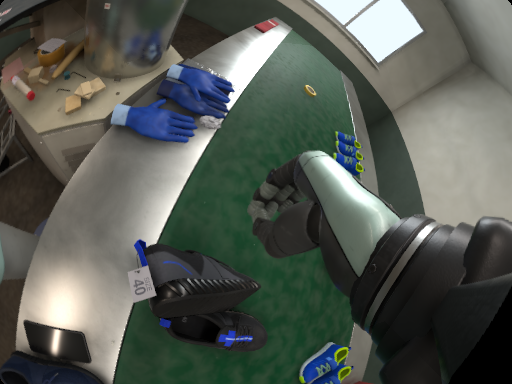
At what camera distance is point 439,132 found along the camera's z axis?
1559 millimetres

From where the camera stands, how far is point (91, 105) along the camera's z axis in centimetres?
32.7

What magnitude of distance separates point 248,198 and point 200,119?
255mm

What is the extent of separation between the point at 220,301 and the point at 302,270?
0.33 m

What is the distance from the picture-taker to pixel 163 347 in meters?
0.26

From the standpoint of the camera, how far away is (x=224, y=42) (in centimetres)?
72.6

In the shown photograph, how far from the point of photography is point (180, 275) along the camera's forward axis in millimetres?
214

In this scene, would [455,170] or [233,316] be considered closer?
[233,316]

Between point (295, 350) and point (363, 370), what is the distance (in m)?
0.55

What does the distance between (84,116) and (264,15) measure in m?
2.80

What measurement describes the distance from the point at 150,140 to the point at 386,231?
0.48 meters

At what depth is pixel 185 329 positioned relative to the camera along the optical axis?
0.932ft

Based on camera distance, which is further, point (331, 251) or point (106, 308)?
point (106, 308)

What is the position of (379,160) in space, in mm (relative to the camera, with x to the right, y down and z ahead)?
(1821, -464, 2387)

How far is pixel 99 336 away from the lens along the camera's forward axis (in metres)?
0.20

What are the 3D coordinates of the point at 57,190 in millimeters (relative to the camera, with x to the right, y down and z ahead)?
(-1182, -9, 696)

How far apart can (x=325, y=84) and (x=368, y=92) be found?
6.177 ft

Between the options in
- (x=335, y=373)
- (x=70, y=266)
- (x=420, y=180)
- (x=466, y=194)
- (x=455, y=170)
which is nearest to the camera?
(x=70, y=266)

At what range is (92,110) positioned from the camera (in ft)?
1.07

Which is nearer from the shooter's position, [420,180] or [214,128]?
[214,128]

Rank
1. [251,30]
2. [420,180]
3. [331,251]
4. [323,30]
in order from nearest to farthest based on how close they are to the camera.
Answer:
[331,251]
[251,30]
[420,180]
[323,30]

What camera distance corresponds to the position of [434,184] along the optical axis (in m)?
1.47

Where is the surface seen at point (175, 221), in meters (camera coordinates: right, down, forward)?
(-0.172, 0.063, 0.381)
